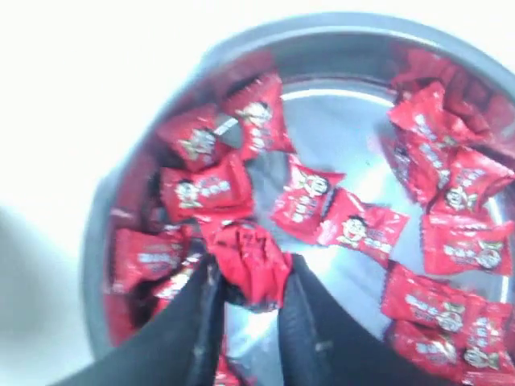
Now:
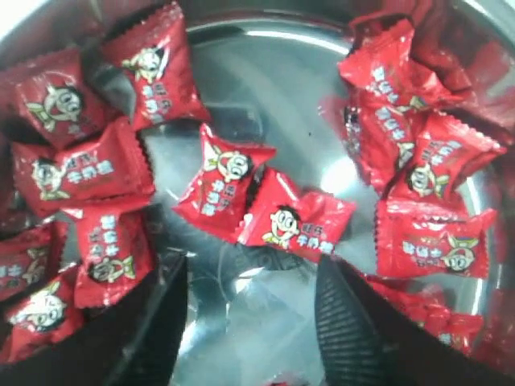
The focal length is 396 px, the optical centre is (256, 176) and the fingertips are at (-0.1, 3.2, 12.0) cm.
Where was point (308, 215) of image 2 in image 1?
[373, 223]
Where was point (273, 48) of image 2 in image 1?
[338, 102]
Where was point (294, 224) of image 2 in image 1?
[362, 229]
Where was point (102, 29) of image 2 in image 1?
[225, 90]
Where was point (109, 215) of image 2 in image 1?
[227, 220]
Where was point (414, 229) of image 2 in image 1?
[452, 236]
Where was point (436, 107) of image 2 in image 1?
[464, 144]
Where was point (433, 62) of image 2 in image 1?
[459, 110]
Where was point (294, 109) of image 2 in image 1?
[356, 146]
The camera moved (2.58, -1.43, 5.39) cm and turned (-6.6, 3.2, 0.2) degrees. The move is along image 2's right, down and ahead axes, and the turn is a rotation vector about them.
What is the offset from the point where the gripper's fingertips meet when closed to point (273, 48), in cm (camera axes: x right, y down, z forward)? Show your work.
Same point in image 1: (338, 102)
Lens distortion: small
With the camera's turn undone = (338, 102) rotated by (6.6, -3.2, -0.2) degrees = (317, 54)
Disparity in x = 317 - 273 = 44 px
Pixels from centre = 317 - 256 = 61 px
Depth = (focal length · move right - pixels from centre · move ahead) / disparity = (396 · 2.58 - 61 · 5.39) / 44 = (1021.68 - 328.79) / 44 = 692.89 / 44 = 15.7 cm
Right of the camera = (x - centre x) · depth / focal length = (273 - 256) · 15.7 / 396 = 0.7 cm
Down from the camera = (y - centre y) · depth / focal length = (48 - 176) · 15.7 / 396 = -5.1 cm
From the fingertips = (right, down, depth) - fingertips = (0.7, -5.1, 15.7) - (-0.1, 3.2, 12.0) = (0.8, -8.3, 3.7) cm
Is that point where the fingertips would close? no
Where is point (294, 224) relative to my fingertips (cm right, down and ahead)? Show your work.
Same point in image 1: (362, 229)
Lens distortion: small
With the camera's turn undone = (362, 229) rotated by (6.6, -3.2, -0.2) degrees = (338, 182)
Disparity in x = 338 - 294 = 44 px
Pixels from centre = 338 - 256 = 82 px
Depth = (focal length · move right - pixels from centre · move ahead) / disparity = (396 · 2.58 - 82 · 5.39) / 44 = (1021.68 - 441.98) / 44 = 579.7 / 44 = 13.2 cm
Right of the camera = (x - centre x) · depth / focal length = (294 - 256) · 13.2 / 396 = 1.3 cm
Down from the camera = (y - centre y) · depth / focal length = (224 - 176) · 13.2 / 396 = 1.6 cm
From the fingertips = (right, down, depth) - fingertips = (1.3, 1.6, 13.2) - (-0.1, 3.2, 12.0) = (1.4, -1.6, 1.2) cm
Is that point where the fingertips would close? no
